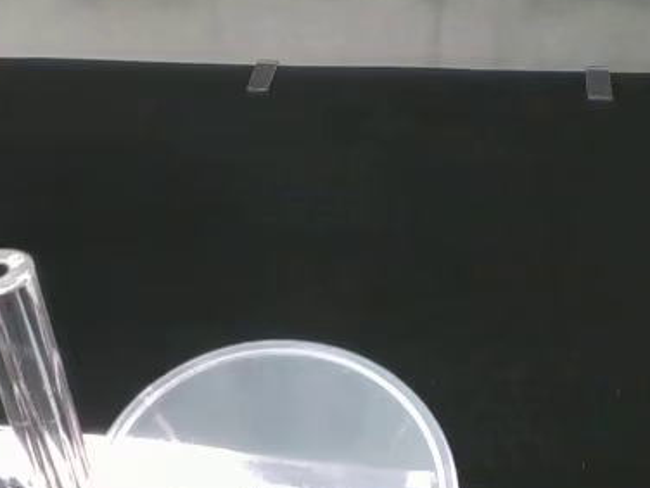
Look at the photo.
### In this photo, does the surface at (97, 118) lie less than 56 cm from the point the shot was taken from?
no

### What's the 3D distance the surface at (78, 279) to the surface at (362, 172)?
approx. 21.2 cm

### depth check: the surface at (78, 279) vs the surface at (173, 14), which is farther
the surface at (173, 14)

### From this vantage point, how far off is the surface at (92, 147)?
approx. 78.0 cm

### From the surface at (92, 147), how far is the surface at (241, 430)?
approx. 52.1 cm

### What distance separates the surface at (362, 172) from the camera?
approx. 74.3 cm

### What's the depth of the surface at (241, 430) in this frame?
approx. 29.6 cm

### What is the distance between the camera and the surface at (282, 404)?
approx. 29.2 cm

